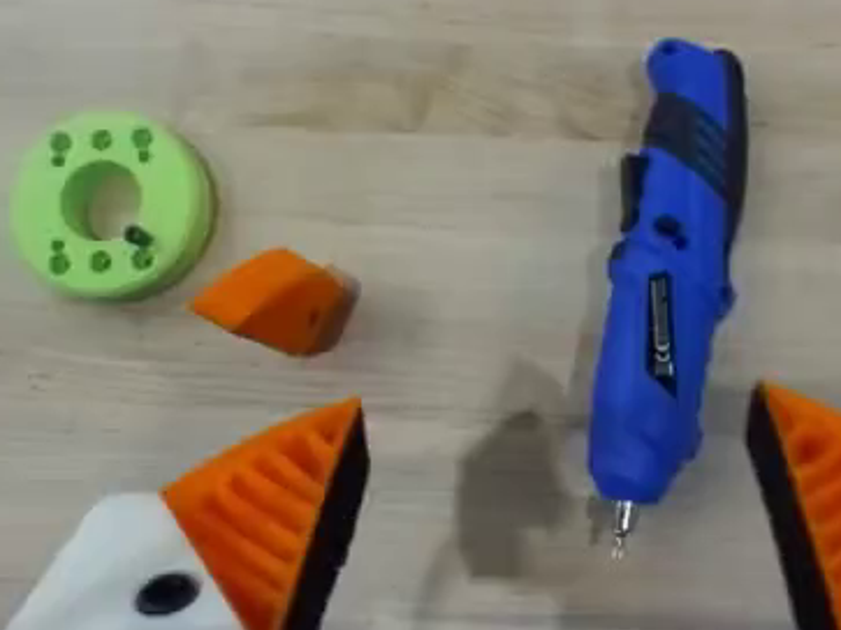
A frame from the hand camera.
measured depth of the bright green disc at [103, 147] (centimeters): 40.0
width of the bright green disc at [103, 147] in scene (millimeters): 90
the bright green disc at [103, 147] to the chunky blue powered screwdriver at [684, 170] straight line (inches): 10.7
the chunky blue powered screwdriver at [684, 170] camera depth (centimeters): 36.2
